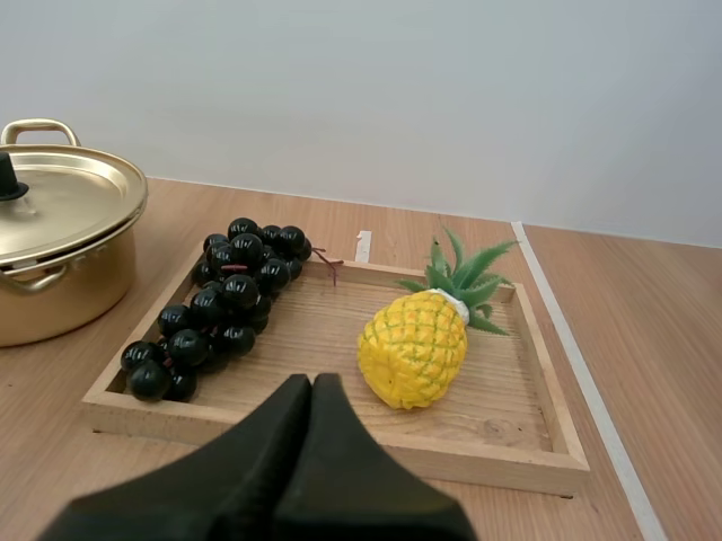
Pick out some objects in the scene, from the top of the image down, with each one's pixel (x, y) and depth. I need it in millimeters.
gold metal pot: [68, 214], 275 mm
yellow toy pineapple: [412, 349], 224 mm
wooden tray: [505, 420], 258 mm

